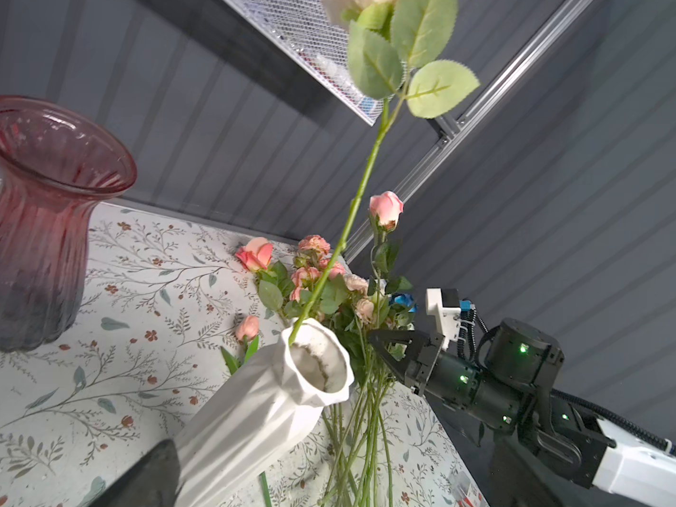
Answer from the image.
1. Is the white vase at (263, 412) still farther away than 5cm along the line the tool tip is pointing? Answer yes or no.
Yes.
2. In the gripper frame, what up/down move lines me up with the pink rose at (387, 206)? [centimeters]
In gripper coordinates, the vertical correction needed to align with the pink rose at (387, 206) is 4.6cm down.
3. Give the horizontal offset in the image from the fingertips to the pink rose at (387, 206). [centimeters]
Approximately 8.5cm to the right.
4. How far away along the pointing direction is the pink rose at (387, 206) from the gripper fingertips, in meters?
Something like 0.419m.
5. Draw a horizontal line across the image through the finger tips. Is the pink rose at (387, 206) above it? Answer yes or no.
Yes.
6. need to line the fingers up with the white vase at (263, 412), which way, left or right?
Left, I think.
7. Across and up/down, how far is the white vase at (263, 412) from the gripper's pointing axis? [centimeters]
It's 5.2cm to the left and 10.8cm down in the gripper's frame.
